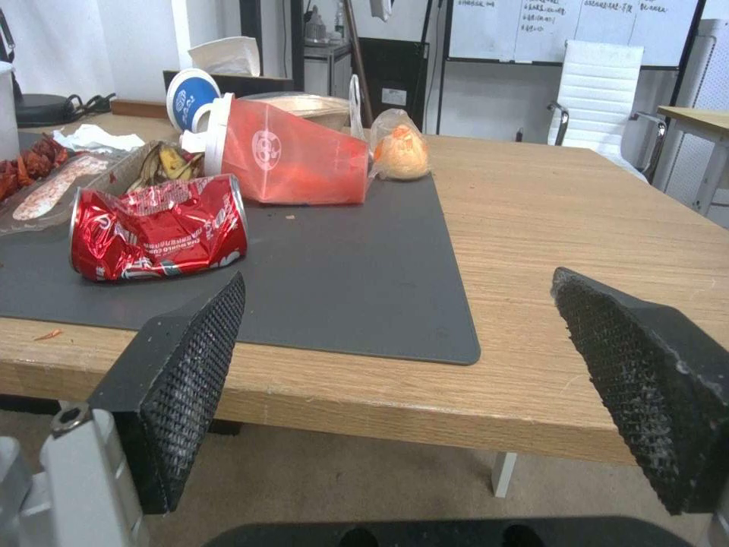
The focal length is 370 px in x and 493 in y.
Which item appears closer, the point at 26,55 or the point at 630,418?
the point at 630,418

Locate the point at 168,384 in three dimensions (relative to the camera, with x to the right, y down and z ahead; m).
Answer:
(-0.042, 0.017, 0.078)

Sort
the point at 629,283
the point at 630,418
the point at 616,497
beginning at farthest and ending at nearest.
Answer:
the point at 616,497 > the point at 629,283 > the point at 630,418

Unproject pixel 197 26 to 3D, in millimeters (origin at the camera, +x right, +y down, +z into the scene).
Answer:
(-331, -370, 720)

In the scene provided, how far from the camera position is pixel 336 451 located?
3.770 ft

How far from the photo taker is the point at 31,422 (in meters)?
1.138

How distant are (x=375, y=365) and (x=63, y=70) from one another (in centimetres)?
93.8

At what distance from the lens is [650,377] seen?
82 millimetres

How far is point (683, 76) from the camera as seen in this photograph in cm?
228.8

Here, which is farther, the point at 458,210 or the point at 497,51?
the point at 497,51

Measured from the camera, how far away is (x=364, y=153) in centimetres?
42.1

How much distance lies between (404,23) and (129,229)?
247.9 centimetres

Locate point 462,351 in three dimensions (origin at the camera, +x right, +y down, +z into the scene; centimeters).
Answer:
(6.6, 3.9, 25.0)

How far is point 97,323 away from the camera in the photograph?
0.803ft

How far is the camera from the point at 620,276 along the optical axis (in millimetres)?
353

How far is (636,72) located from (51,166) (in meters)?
2.718

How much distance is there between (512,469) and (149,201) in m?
1.154

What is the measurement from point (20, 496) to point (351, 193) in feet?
1.252

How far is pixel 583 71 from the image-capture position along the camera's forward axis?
2.144 metres

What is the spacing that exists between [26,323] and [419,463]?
1065 mm

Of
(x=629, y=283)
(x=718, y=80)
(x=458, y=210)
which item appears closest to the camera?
(x=629, y=283)

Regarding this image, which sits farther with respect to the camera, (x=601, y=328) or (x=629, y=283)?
(x=629, y=283)

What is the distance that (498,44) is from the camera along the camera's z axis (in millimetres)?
2272
